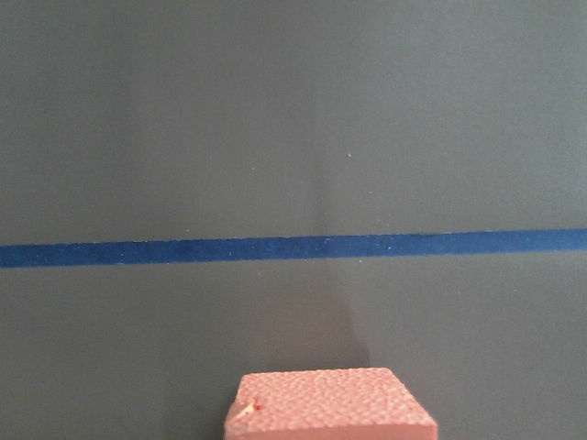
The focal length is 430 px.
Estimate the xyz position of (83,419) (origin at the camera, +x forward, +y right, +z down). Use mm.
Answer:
(180, -89, 83)

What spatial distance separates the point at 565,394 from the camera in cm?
18.5

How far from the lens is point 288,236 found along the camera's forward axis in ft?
0.618

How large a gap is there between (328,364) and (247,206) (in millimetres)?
77

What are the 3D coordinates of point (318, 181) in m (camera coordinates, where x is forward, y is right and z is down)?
(0.191, 0.011, -0.019)

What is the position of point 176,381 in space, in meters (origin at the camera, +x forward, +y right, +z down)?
(0.182, -0.050, 0.068)

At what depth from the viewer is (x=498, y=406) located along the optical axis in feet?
0.604

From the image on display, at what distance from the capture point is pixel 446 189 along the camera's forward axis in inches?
7.55

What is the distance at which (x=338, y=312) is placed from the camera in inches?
7.32

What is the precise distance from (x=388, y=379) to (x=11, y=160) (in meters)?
0.185

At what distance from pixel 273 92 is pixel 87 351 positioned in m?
0.140

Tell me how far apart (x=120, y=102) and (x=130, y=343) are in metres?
0.107

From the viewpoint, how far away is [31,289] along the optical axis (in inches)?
7.23

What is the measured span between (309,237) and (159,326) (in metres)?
0.075

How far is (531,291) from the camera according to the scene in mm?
189

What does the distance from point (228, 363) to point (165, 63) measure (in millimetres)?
137

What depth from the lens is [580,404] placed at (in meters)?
0.185

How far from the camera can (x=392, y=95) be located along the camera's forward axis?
19.5 centimetres
